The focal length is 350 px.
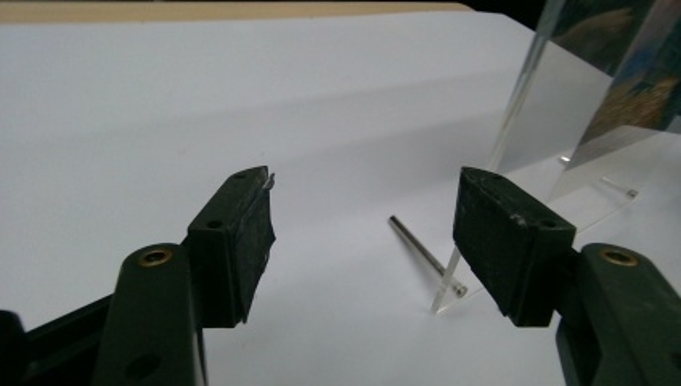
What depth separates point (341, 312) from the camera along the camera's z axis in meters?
0.191

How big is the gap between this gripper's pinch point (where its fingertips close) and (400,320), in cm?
11.1

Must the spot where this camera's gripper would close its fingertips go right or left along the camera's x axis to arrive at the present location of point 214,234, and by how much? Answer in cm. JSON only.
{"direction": "left", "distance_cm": 3.6}

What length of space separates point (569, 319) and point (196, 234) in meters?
0.080

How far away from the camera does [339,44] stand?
0.415 metres

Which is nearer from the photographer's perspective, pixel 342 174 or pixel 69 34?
pixel 342 174

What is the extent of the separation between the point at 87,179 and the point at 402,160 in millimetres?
224

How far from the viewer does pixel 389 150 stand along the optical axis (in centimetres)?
29.7

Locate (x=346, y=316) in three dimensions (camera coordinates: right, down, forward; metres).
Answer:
(0.003, 0.067, 0.190)

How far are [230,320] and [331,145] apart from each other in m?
0.219

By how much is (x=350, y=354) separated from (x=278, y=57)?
0.990 feet

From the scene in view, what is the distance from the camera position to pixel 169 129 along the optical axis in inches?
10.28

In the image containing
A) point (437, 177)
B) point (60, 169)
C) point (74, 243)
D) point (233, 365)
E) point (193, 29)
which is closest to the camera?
point (233, 365)

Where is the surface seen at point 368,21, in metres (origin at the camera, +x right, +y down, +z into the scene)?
(0.038, -0.235, 0.476)

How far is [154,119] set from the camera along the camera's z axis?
0.265 meters

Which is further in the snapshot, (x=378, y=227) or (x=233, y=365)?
(x=378, y=227)

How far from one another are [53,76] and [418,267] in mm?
315

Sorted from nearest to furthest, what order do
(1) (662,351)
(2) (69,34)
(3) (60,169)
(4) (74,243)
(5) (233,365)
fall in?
(1) (662,351)
(5) (233,365)
(4) (74,243)
(3) (60,169)
(2) (69,34)

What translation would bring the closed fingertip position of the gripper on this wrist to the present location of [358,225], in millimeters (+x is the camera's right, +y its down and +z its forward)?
(2, 20, 123)

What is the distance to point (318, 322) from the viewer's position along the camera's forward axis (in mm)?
185

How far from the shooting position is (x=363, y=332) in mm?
186

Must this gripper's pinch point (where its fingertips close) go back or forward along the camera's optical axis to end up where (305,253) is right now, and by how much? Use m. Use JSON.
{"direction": "forward", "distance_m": 0.101}

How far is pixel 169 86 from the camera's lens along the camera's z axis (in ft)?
0.974

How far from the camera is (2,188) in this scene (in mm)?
200

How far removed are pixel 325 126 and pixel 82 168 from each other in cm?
17.6

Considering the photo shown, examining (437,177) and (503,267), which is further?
(437,177)

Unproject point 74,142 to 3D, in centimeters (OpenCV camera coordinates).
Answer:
(-18.0, -3.5, 23.4)
